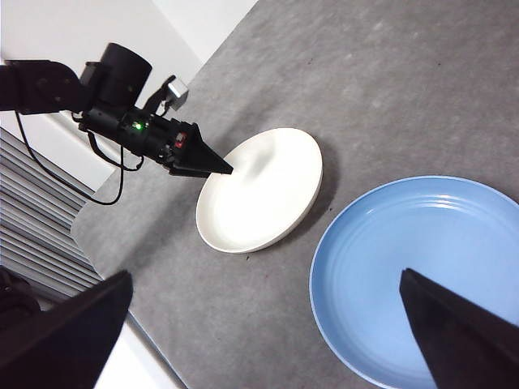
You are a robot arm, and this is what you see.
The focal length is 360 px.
Operator: hmm, the white plate near x=247, y=208... left of my hand or right?
Options: right | left
Robot: left
Operator: If I'm looking through this camera, how far away is the blue plate near x=449, y=228?
Options: 9 inches | 13 inches
Robot: 13 inches
Operator: Which direction and how far sideways to align the fingertips with the blue plate near x=449, y=228?
Options: 7 inches right | 7 inches left
Robot: 7 inches right
